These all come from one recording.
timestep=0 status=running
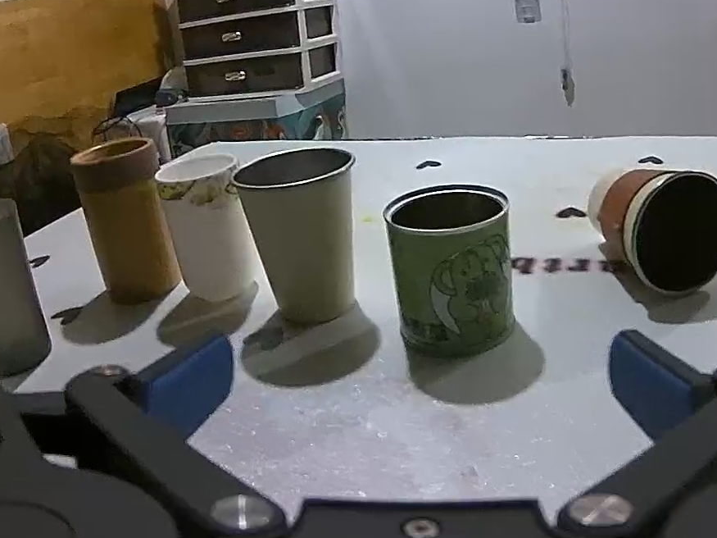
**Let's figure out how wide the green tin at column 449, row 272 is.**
Something like 6.8cm.

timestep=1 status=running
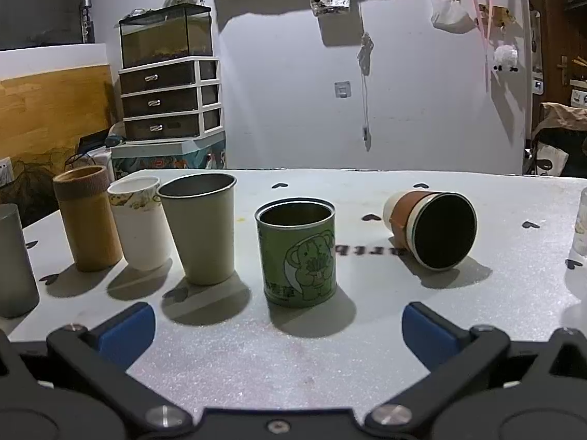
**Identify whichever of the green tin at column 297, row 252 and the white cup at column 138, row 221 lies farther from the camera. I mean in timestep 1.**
The white cup is more distant.

